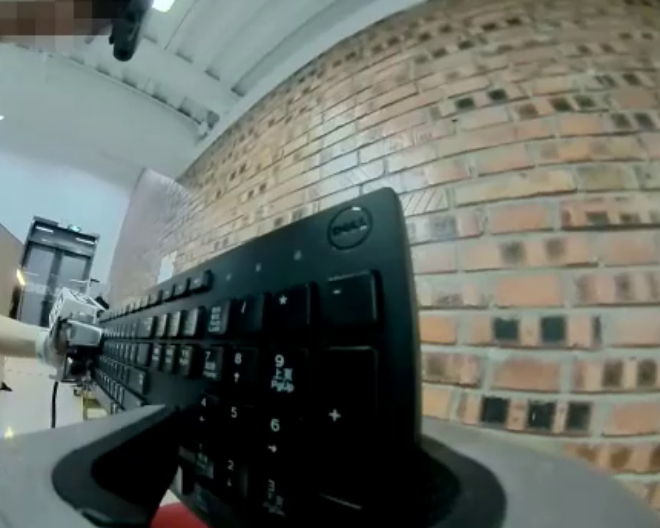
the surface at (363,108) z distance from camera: 65.4 cm
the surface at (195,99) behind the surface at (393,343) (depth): 124.6 cm
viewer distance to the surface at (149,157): 152.2 cm
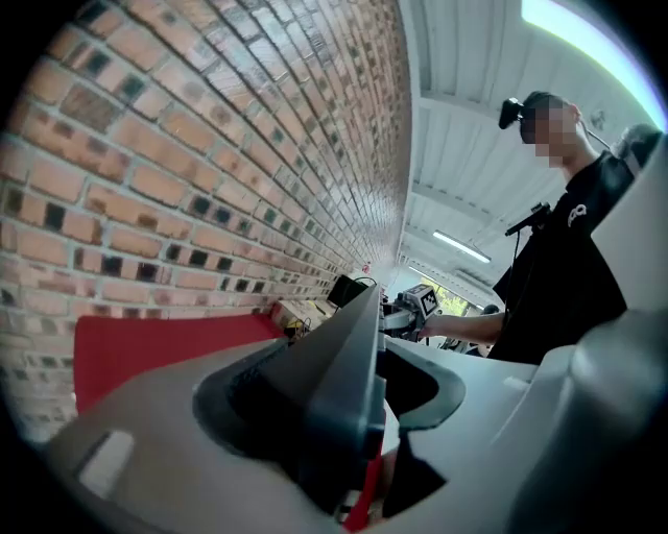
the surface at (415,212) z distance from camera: 313.7 cm
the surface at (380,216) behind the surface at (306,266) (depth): 65.0 cm
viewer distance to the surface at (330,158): 52.3 cm
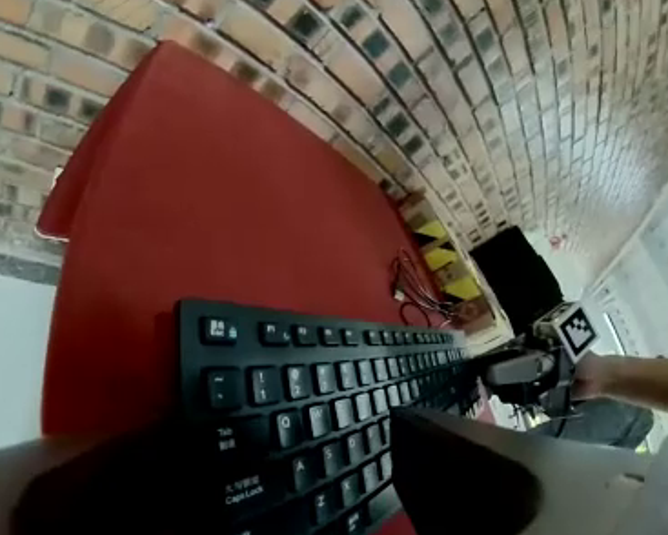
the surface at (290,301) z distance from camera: 18.9 cm
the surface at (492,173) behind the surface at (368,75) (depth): 34.2 cm
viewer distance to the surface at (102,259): 10.0 cm
